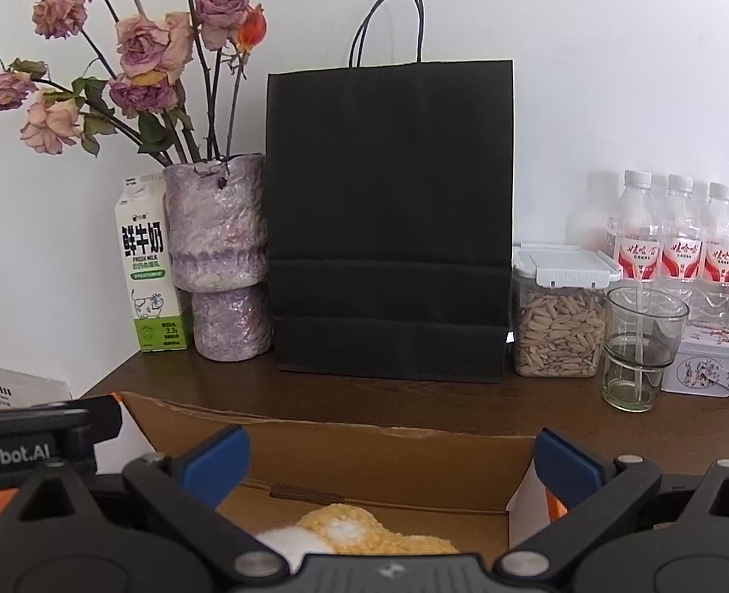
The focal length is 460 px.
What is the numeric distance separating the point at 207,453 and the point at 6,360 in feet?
3.658

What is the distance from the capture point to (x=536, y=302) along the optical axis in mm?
437

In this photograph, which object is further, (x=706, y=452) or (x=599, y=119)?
(x=599, y=119)

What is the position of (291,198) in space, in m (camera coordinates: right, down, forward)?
(-0.076, -0.101, 0.461)

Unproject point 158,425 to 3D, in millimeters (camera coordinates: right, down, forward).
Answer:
(-168, 101, 331)

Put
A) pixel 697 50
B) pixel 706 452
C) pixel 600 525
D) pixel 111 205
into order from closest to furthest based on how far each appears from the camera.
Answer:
pixel 600 525 → pixel 706 452 → pixel 697 50 → pixel 111 205

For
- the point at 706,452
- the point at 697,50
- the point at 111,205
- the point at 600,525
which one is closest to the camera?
the point at 600,525

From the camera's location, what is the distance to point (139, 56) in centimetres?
34.0

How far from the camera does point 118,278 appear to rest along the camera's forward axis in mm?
674

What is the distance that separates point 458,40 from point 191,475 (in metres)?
0.525

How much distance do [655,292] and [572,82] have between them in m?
0.262

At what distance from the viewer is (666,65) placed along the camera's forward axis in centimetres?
41.1

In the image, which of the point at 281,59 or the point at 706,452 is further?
the point at 281,59

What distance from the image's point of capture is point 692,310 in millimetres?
448

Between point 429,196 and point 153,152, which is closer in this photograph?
point 429,196

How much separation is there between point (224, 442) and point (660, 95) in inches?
22.77

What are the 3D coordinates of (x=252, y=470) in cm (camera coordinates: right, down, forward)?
(-8.7, 13.2, 32.3)

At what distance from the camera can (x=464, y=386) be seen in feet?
1.523

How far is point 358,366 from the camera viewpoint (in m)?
0.494

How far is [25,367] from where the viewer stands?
82.5cm

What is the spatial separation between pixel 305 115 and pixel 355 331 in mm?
233

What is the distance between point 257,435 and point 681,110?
58.0 cm

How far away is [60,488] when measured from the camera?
2.74 inches
